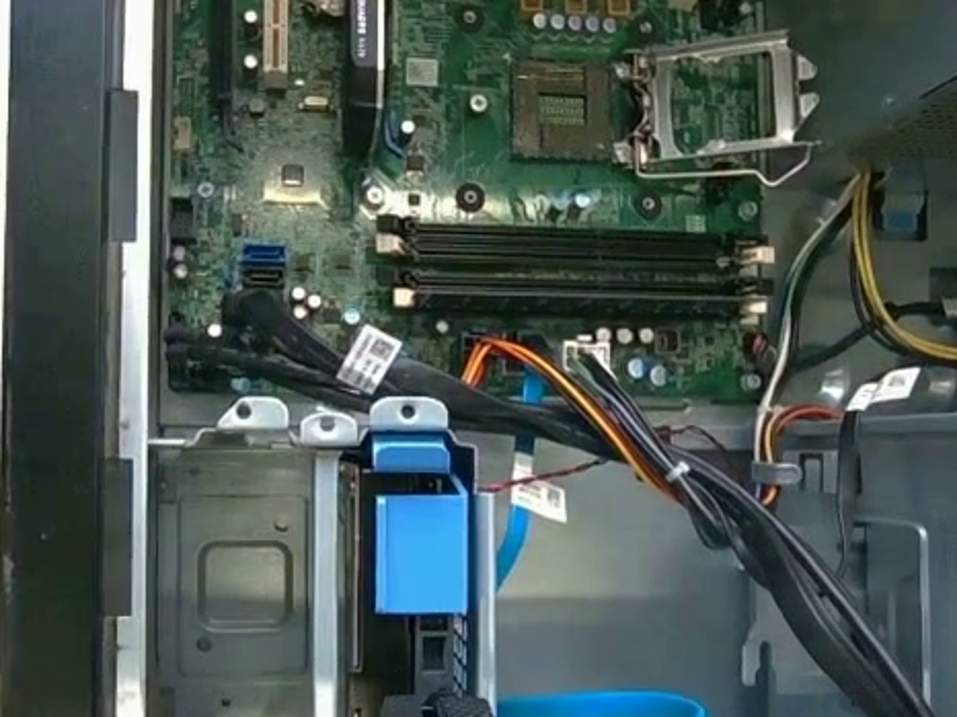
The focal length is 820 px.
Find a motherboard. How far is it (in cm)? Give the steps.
Pixel: (419, 142)
Endpoints: (167, 160), (736, 160)
Size in the image = 736 − 167 = 569 px
Actual size ≈ 22.9 cm
Distance = focal length × actual size / size in the image = 820 × 22.9 / 569 = 33.0 cm
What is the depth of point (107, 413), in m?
0.162
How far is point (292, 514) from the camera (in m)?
0.332
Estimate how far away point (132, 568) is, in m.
0.164
